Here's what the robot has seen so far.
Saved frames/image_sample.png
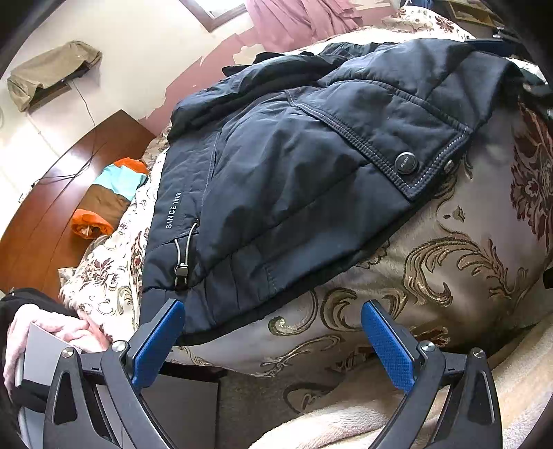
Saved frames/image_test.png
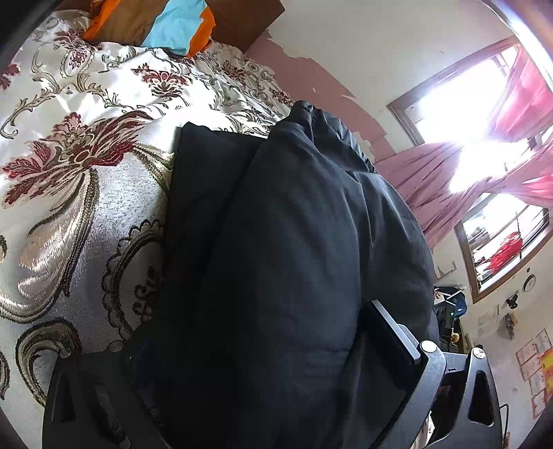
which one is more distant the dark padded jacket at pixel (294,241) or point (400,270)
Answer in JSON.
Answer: {"result": "point (400,270)"}
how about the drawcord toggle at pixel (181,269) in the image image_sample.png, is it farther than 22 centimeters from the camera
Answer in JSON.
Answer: {"result": false}
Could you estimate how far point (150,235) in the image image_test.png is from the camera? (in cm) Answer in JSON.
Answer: {"result_cm": 8}
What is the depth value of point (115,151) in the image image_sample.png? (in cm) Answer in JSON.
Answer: {"result_cm": 99}
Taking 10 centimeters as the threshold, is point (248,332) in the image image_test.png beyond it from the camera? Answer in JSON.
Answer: {"result": false}
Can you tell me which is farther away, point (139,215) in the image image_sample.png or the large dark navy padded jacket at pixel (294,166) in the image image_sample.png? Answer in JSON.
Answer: {"result": "point (139,215) in the image image_sample.png"}
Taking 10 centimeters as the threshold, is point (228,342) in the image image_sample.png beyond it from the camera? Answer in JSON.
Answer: {"result": true}
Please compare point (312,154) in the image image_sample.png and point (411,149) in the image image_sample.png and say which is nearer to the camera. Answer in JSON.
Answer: {"result": "point (411,149) in the image image_sample.png"}
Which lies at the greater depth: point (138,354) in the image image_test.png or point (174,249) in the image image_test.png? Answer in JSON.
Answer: {"result": "point (174,249) in the image image_test.png"}
